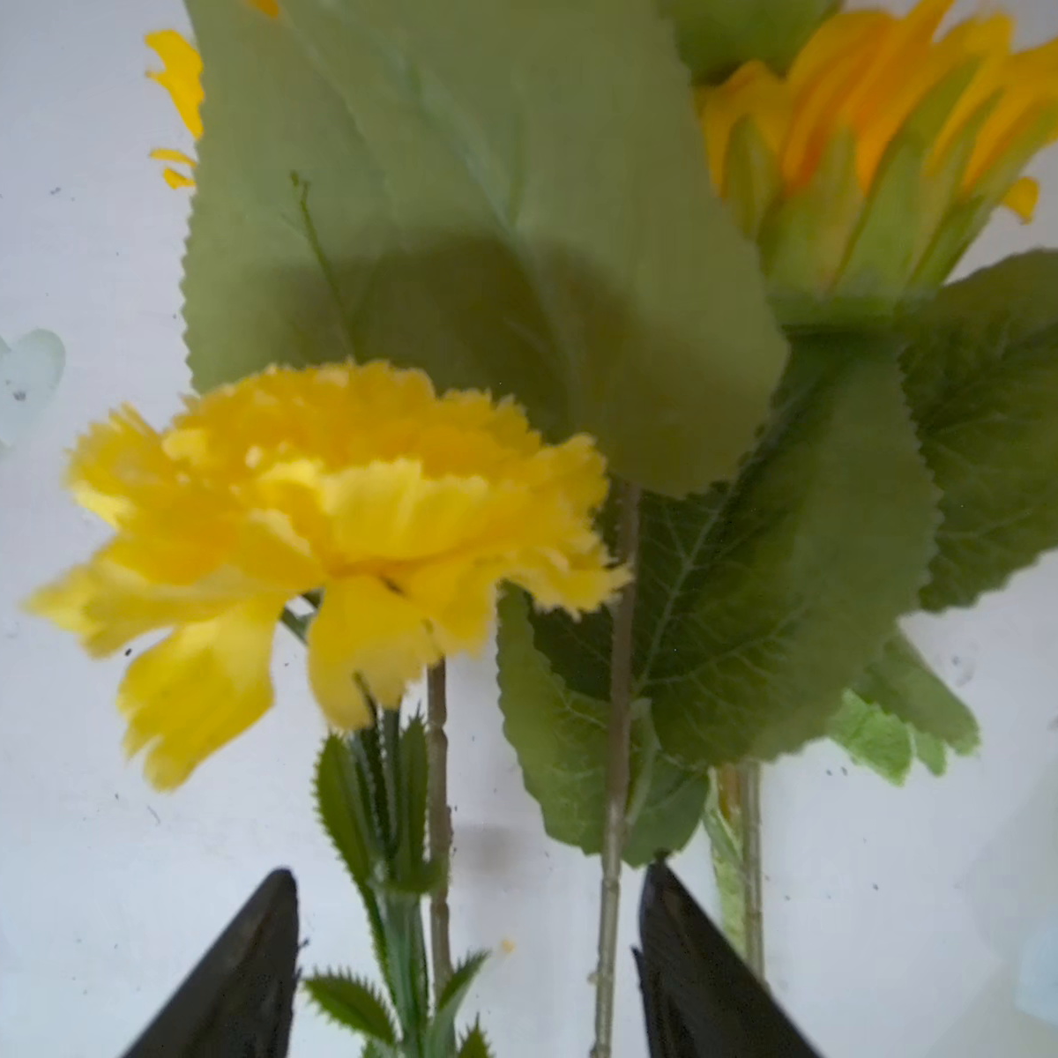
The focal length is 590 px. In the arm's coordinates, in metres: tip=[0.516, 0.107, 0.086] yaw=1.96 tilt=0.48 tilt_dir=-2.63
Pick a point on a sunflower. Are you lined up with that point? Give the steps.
Sunflower: pixel (898, 137)
Where the gripper would land: (486, 748)
Error right in the image ~ 0.063 m
Error up in the image ~ 0.109 m
Image right, in the arm's axes = (cos(yaw), sin(yaw)) = (cos(1.96), sin(1.96)) = (-0.379, 0.925)
Image up, in the arm's axes = (-sin(yaw), cos(yaw)) = (-0.925, -0.379)
Move = error right * image right + error up * image up = 0.063 * (-0.379, 0.925) + 0.109 * (-0.925, -0.379) = (-0.125, 0.017) m
New position = tip + move = (0.516, 0.107) + (-0.125, 0.017) = (0.391, 0.124) m
Distance to move = sqrt((-0.125)**2 + 0.017**2) = 0.126 m
Lined up (within 0.02 m)? 0.126 >= 0.02, so no
